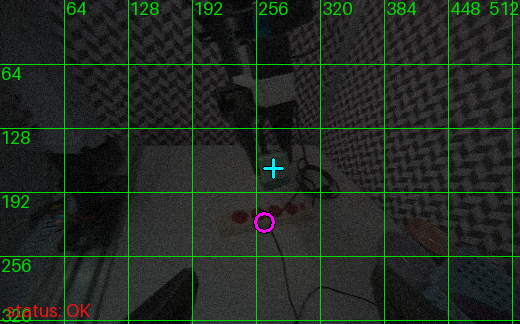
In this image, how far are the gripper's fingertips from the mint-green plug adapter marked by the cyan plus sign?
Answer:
approximately 4.7 inches
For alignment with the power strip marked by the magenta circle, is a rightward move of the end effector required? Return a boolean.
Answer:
false
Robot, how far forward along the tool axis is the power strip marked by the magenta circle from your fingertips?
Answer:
approximately 10.6 inches
